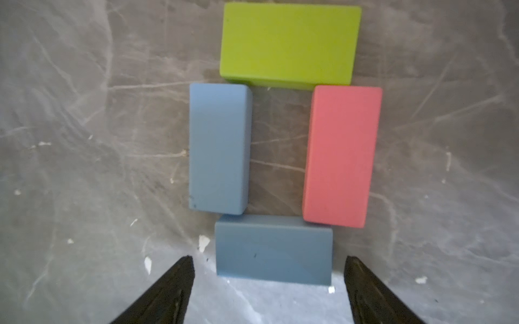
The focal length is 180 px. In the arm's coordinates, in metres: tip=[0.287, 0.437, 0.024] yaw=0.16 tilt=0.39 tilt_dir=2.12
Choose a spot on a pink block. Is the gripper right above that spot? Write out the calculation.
Pink block: pixel (345, 114)
Spot straight below the gripper: (266, 267)
Gap right in the picture ~ 0.034 m
Gap up in the picture ~ 0.073 m
Picture right, in the arm's axes = (cos(yaw), sin(yaw)) = (cos(0.16), sin(0.16)) = (0.987, 0.159)
Picture up, in the arm's axes = (-sin(yaw), cos(yaw)) = (-0.159, 0.987)
Move = gap right * picture right + gap up * picture up = 0.034 * (0.987, 0.159) + 0.073 * (-0.159, 0.987) = (0.022, 0.077) m
Goal = tip + move = (0.287, 0.437) + (0.022, 0.077) = (0.309, 0.514) m
Length of the move = sqrt(0.022**2 + 0.077**2) = 0.080 m
Lined up (within 0.02 m)? 0.080 >= 0.02, so no
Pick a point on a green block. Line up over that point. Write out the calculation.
Green block: pixel (289, 45)
Spot straight below the gripper: (266, 267)
Gap right in the picture ~ 0.010 m
Gap up in the picture ~ 0.100 m
Picture right, in the arm's axes = (cos(yaw), sin(yaw)) = (cos(0.16), sin(0.16)) = (0.987, 0.159)
Picture up, in the arm's axes = (-sin(yaw), cos(yaw)) = (-0.159, 0.987)
Move = gap right * picture right + gap up * picture up = 0.010 * (0.987, 0.159) + 0.100 * (-0.159, 0.987) = (-0.006, 0.100) m
Goal = tip + move = (0.287, 0.437) + (-0.006, 0.100) = (0.281, 0.537) m
Length of the move = sqrt((-0.006)**2 + 0.100**2) = 0.100 m
Lined up before moving (within 0.02 m)? 0.100 >= 0.02, so no
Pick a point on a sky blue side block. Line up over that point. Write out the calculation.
Sky blue side block: pixel (220, 104)
Spot straight below the gripper: (266, 267)
Gap right in the picture ~ -0.022 m
Gap up in the picture ~ 0.076 m
Picture right, in the arm's axes = (cos(yaw), sin(yaw)) = (cos(0.16), sin(0.16)) = (0.987, 0.159)
Picture up, in the arm's axes = (-sin(yaw), cos(yaw)) = (-0.159, 0.987)
Move = gap right * picture right + gap up * picture up = -0.022 * (0.987, 0.159) + 0.076 * (-0.159, 0.987) = (-0.034, 0.072) m
Goal = tip + move = (0.287, 0.437) + (-0.034, 0.072) = (0.253, 0.509) m
Length of the move = sqrt((-0.034)**2 + 0.072**2) = 0.080 m
Lined up before moving (within 0.02 m)? 0.080 >= 0.02, so no
